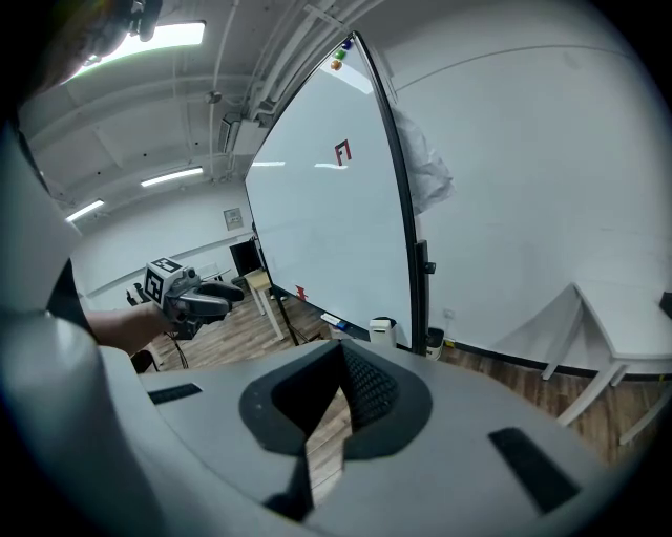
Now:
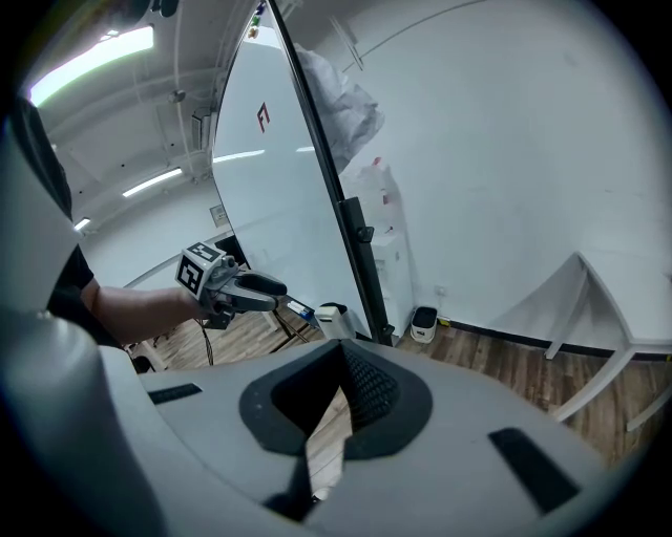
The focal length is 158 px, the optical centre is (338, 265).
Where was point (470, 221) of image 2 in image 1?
[481, 252]
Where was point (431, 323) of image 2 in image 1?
[438, 343]
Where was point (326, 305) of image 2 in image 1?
[379, 319]
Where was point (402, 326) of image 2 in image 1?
hidden
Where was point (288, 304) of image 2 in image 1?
[321, 316]
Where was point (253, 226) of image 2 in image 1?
[295, 240]
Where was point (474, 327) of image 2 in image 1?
[477, 349]
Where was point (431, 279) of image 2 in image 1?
[440, 302]
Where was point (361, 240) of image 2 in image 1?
[426, 271]
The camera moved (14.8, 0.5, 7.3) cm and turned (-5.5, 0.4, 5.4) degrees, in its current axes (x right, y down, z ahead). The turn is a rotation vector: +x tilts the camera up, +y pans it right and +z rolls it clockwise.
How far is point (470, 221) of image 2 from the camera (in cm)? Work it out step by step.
Match in image 1: (481, 252)
Lens distortion: too large to triangulate
Depth: about 76.0 cm
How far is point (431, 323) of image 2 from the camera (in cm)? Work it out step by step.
Match in image 1: (438, 343)
Lens distortion: too large to triangulate
Depth: about 108.0 cm
